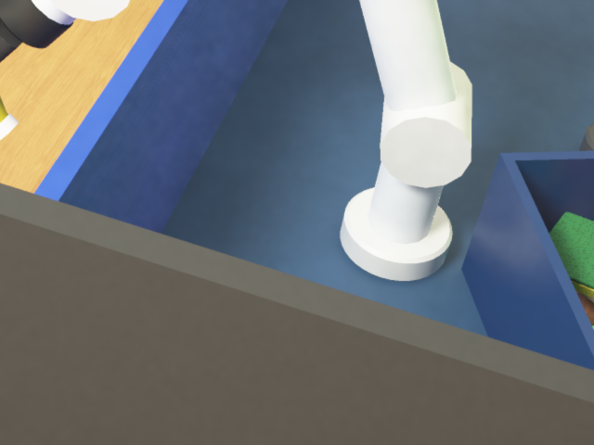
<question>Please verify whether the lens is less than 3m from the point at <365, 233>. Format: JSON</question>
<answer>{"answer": true}</answer>
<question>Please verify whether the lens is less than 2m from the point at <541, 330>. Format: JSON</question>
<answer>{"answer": true}</answer>
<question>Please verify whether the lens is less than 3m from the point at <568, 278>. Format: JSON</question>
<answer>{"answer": true}</answer>
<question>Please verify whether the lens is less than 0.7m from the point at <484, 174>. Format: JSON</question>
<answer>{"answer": false}</answer>
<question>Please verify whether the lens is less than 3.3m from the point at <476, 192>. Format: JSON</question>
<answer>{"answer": true}</answer>
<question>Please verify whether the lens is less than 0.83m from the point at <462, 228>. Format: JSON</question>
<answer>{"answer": false}</answer>
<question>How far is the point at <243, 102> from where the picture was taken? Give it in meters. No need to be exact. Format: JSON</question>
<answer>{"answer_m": 1.6}</answer>
